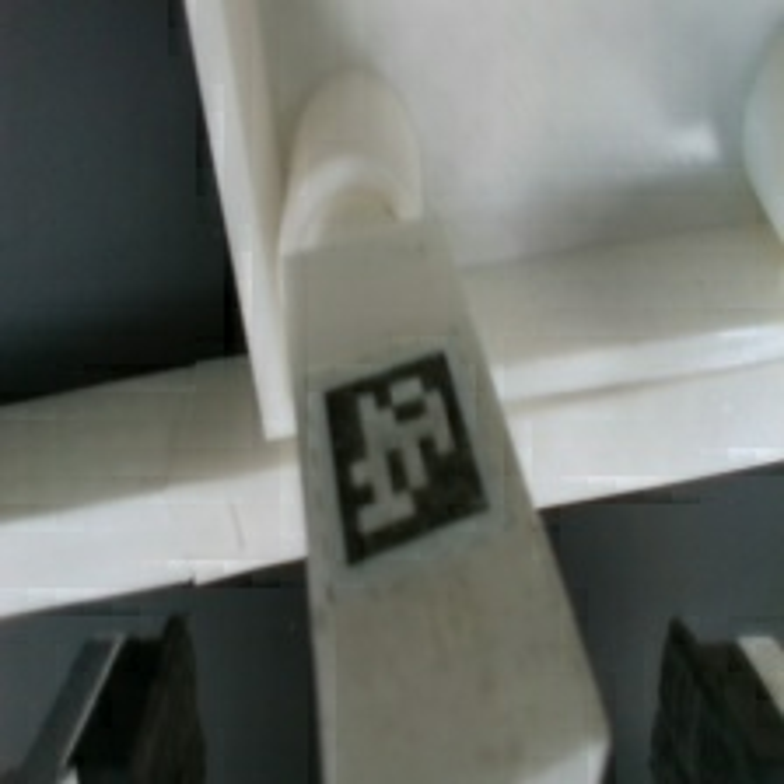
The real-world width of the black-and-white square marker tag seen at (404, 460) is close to 2 cm.
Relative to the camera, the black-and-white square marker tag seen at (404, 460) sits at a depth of 8 cm.
